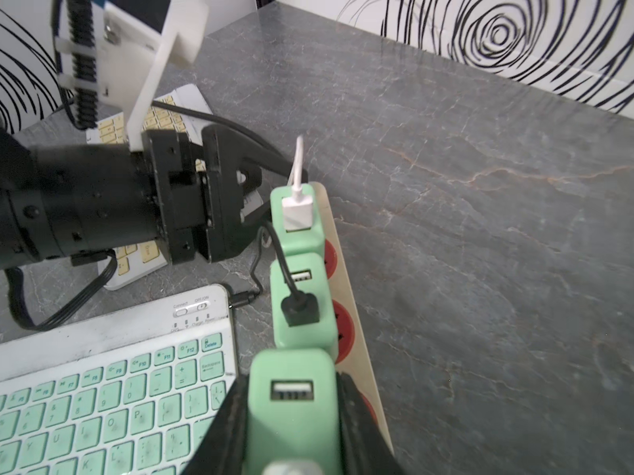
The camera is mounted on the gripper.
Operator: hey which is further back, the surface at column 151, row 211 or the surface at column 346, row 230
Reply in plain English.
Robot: The surface at column 346, row 230.
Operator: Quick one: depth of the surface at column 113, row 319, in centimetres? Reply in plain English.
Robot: The depth is 18.9cm.
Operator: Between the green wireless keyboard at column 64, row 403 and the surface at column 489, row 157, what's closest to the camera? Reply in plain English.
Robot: I'd say the green wireless keyboard at column 64, row 403.
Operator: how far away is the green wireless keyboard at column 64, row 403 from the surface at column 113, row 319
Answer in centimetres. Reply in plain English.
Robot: Straight line: 5.4cm.
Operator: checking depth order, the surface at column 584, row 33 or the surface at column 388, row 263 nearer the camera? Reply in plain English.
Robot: The surface at column 388, row 263 is the nearer one.
